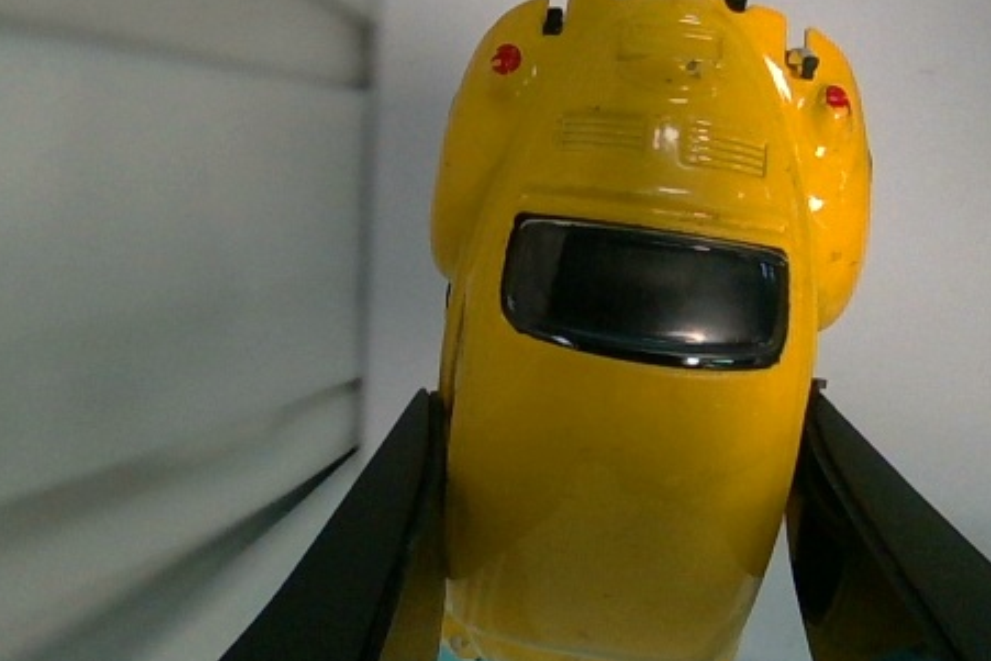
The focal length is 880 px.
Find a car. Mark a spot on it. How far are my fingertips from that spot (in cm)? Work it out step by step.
Where the fingertips would meet: pixel (594, 399), depth ≈ 10.2 cm
Car: pixel (653, 207), depth ≈ 8.2 cm
Forward = object depth - fingertip depth = 8.2 - 10.2 = -2.0 cm
Right of the fingertips ≈ 0.4 cm
Down from the fingertips ≈ -2.2 cm
Straight-line distance = √(forward² + right² + down²) = √((-2.0)² + 0.4² + (-2.2)²) = 3.0 cm
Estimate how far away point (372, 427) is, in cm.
39.6
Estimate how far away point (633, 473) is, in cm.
8.1
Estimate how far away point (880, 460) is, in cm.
8.2
